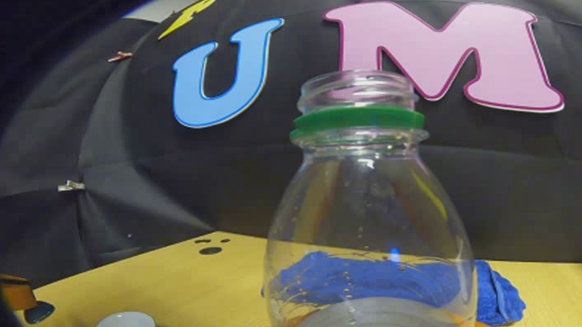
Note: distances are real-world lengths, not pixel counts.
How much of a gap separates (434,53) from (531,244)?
0.387 m

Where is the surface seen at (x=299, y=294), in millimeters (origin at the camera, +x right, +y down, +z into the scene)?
(0, 40, 64)

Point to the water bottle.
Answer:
(369, 263)

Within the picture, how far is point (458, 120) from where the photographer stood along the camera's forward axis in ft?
1.050

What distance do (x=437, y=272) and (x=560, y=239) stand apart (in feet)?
1.438

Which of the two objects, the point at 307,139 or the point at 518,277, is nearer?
the point at 307,139

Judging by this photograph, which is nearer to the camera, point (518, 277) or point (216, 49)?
point (518, 277)

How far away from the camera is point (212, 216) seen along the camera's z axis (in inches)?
24.21

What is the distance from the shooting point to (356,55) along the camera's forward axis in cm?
38.5

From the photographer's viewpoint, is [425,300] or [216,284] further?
[216,284]

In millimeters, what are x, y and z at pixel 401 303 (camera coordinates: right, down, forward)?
(26, 40, 54)

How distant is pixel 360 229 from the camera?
2.42 inches

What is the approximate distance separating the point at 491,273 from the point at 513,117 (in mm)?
266

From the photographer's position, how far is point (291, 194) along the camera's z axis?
0.256 feet

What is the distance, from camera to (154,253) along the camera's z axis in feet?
1.800

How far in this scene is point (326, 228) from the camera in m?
0.065

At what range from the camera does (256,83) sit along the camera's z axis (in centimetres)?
47.7

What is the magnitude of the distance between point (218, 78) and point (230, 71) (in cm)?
3.3
